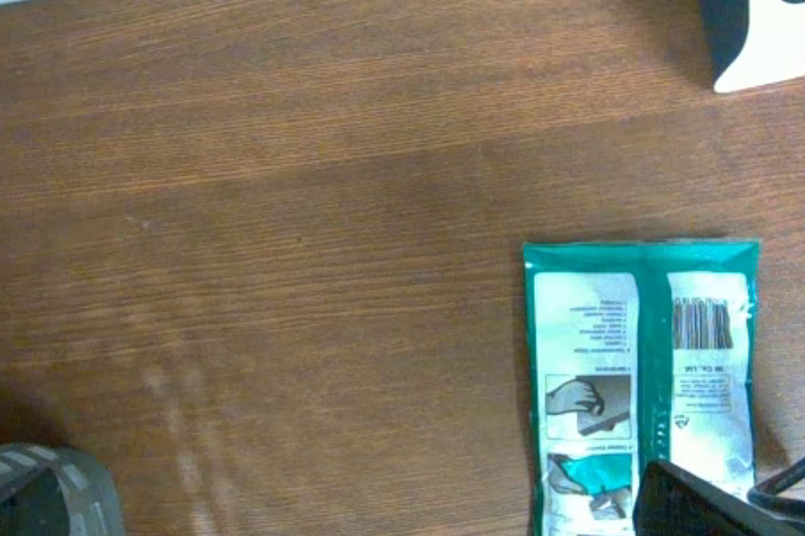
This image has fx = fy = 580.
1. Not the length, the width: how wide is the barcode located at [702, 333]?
1.3 inches
